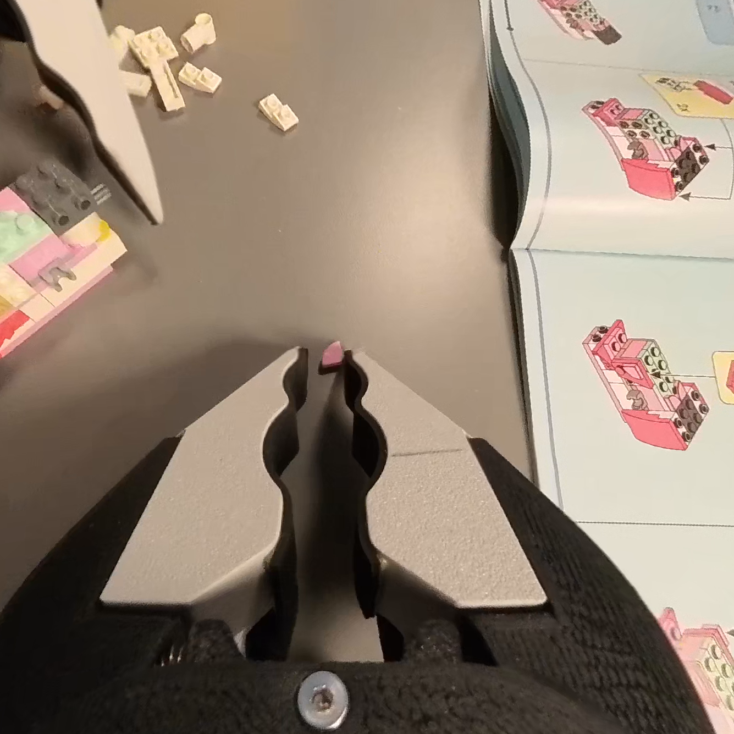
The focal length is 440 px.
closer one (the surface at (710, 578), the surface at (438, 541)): the surface at (438, 541)
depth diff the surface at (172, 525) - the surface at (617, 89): -12 centimetres
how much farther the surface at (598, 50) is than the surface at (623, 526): 7 centimetres
